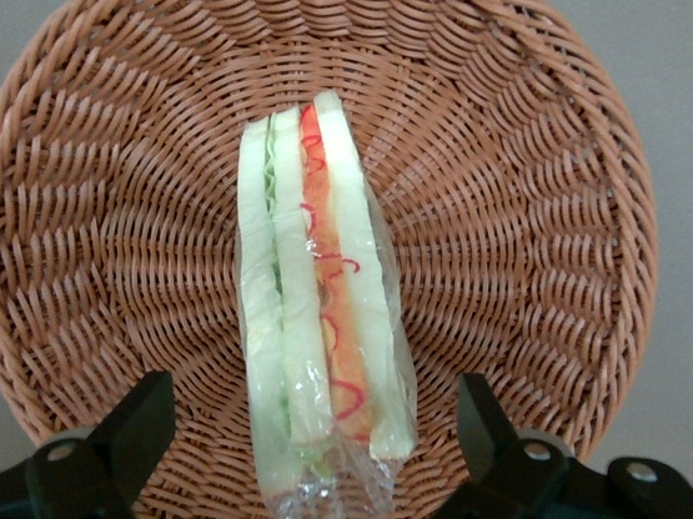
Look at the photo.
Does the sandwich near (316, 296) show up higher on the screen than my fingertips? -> yes
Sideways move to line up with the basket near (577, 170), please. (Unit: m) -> right 0.107 m
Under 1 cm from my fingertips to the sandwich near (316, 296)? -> no
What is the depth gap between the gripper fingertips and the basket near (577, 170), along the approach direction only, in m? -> approximately 0.054 m
